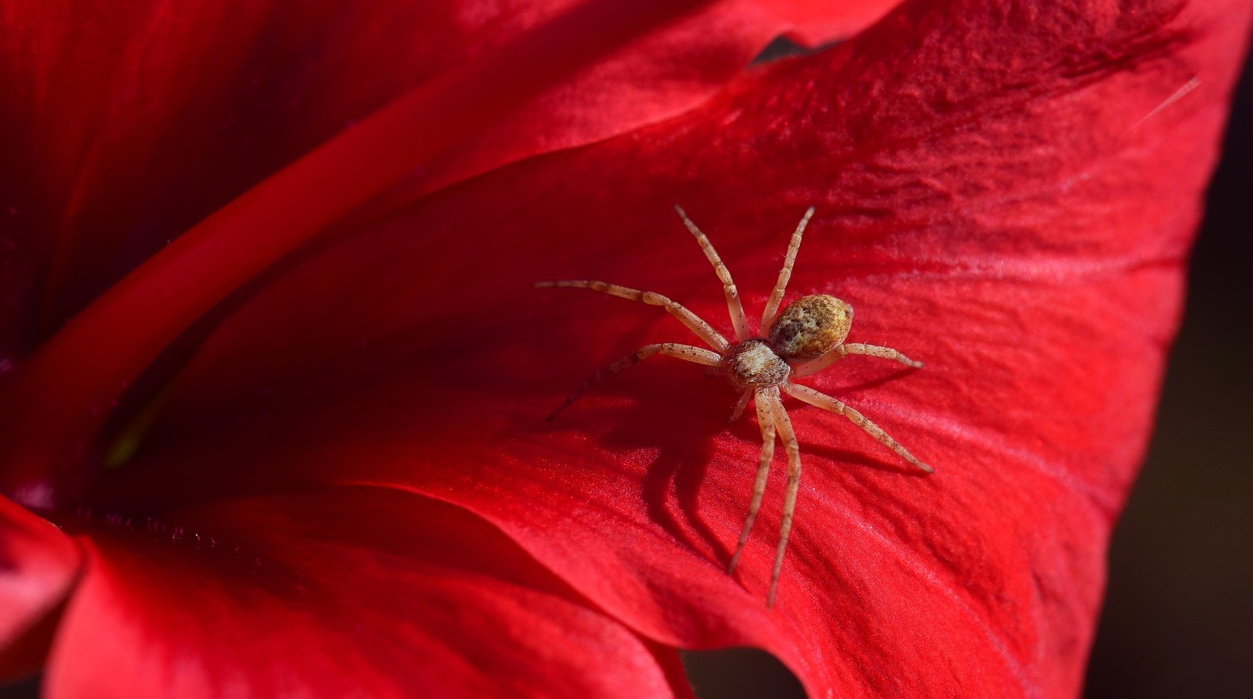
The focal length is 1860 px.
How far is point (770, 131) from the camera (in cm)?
6.8
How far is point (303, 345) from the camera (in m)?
0.071
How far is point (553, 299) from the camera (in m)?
0.071
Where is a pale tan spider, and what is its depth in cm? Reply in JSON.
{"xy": [761, 369], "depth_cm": 8.2}
